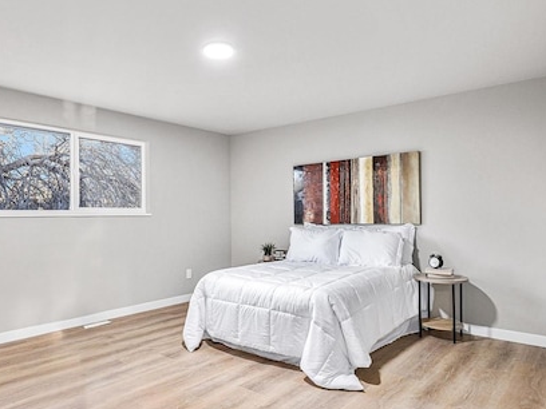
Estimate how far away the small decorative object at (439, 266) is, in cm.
401.4
